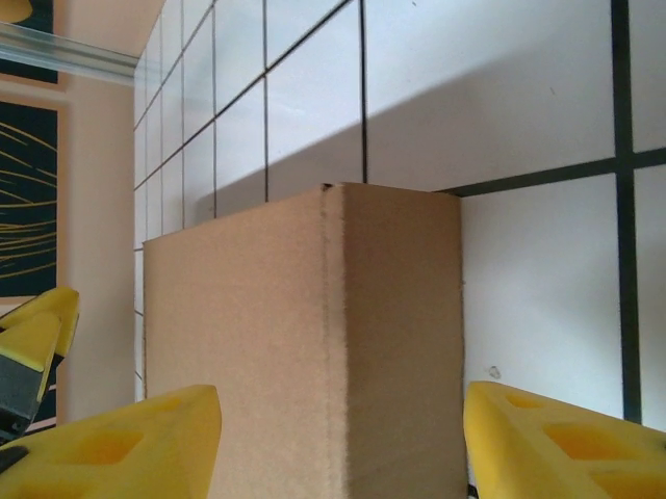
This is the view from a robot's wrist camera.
1. Which is closer to where the photo was taken from, the surface at (101,462) or the surface at (602,17)?
surface at (101,462)
2. What's the depth to the surface at (252,19), in centimetres? A rough figure will do. Just the number.
28
3. For this photo, is the surface at (655,299) or the surface at (159,352) closer to the camera?
surface at (655,299)
4. Can you measure the surface at (602,17) to the surface at (252,19), in centimetres? A rough figure will do. Just the number.
24
5. Where along the depth axis is the surface at (429,386), counting from the camera, in centimetres? A rough figure will do. Just the number.
13
6. Estimate how far from the lens the surface at (59,214) is. [centimetres] A rough figure will do. Just the number.
67
